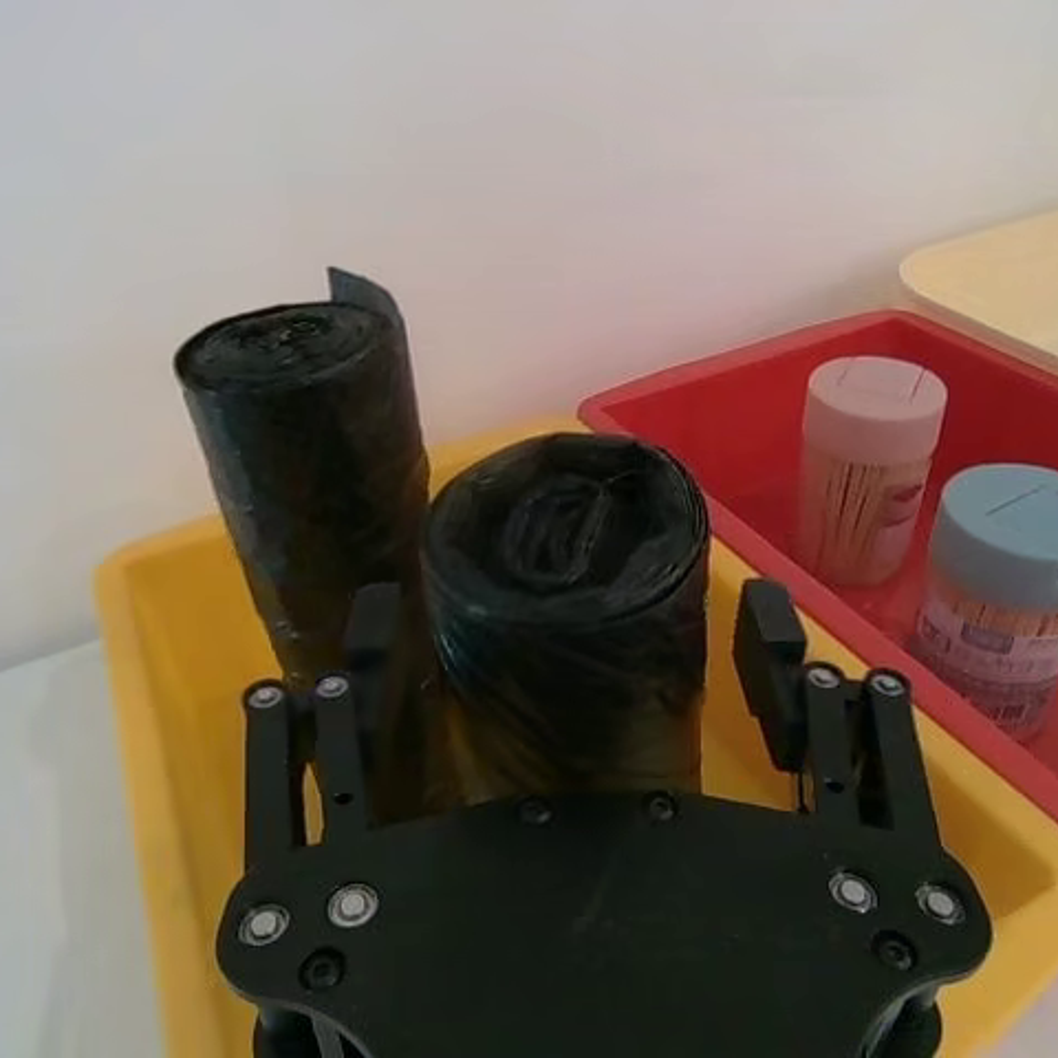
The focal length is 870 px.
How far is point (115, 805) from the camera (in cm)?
30.6
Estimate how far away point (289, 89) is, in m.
0.303
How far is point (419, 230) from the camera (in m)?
0.353
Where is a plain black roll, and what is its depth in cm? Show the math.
Position in the image: (298, 472)
Edge pixels: (227, 526), (427, 461)
Apparent size = √((427 − 227)² + (526 − 461)²) = 210 px
Physical size ≈ 4.9 cm
Distance from the camera = focal length × physical size / apparent size = 870 × 4.9 / 210 = 20.3 cm
